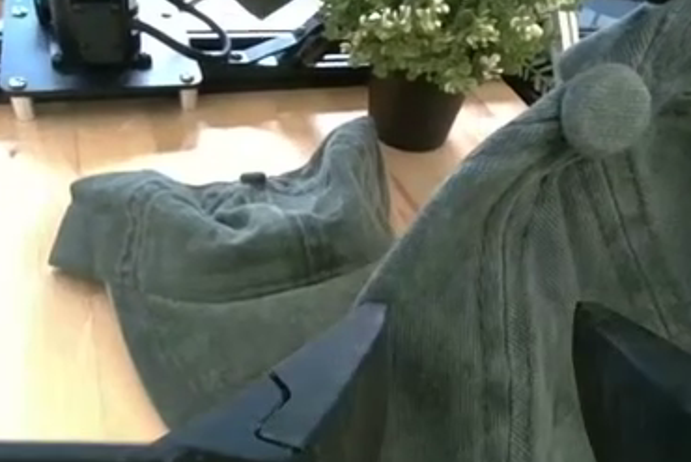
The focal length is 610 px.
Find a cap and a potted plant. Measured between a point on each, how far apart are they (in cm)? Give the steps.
Cap: at (232, 264), depth ≈ 28.3 cm
Potted plant: at (436, 8), depth ≈ 34.1 cm
Difference across the image ≈ 17.0 cm
Depth difference = 34.1 - 28.3 = 5.8 cm
Distance = sqrt(difference across the image^2 + depth difference^2) = sqrt(17.0^2 + 5.8^2) = 18.0 cm
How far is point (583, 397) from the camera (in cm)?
9.1
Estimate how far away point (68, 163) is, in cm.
38.1
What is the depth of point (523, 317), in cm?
11.4
